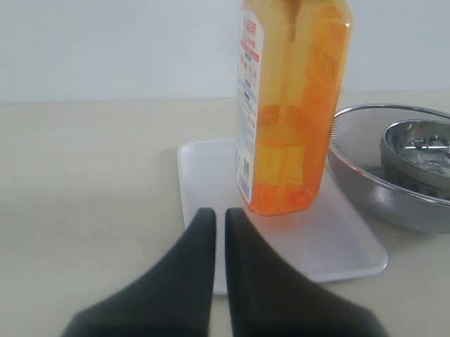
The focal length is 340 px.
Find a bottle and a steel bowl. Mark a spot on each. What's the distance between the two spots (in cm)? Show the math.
Bottle: pixel (294, 40), depth ≈ 27.7 cm
Steel bowl: pixel (360, 126), depth ≈ 48.7 cm
Difference in the image plane ≈ 14.5 cm
Depth difference = 48.7 - 27.7 = 21.0 cm
Straight-line distance = √(difference in the image plane² + depth difference²) = √(14.5² + 21.0²) = 25.5 cm
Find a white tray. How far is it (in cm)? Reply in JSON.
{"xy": [327, 242], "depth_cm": 37.2}
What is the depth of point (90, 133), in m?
0.561
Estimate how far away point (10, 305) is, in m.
0.300
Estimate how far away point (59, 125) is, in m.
0.582
